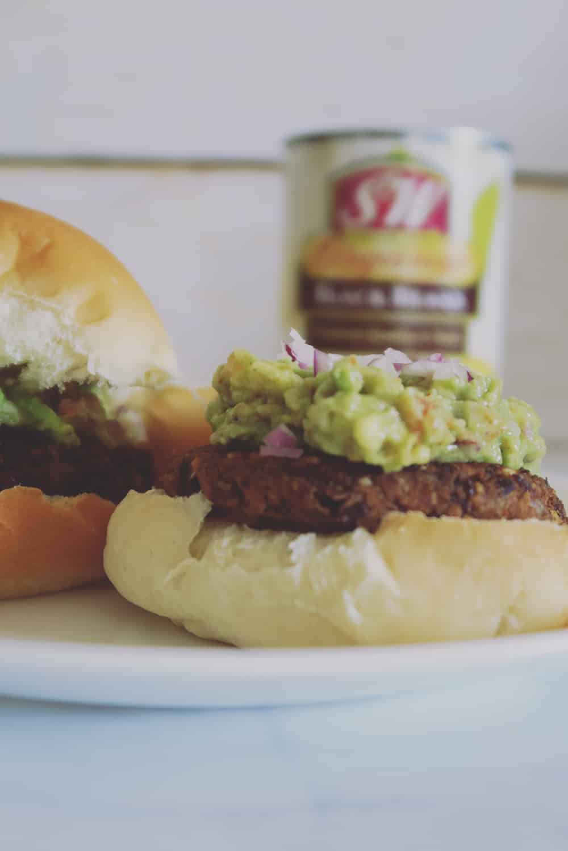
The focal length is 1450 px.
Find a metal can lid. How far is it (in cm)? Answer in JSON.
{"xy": [400, 132], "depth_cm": 47.9}
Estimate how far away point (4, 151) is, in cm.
57.2
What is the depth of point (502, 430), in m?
0.293
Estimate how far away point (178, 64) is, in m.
0.566
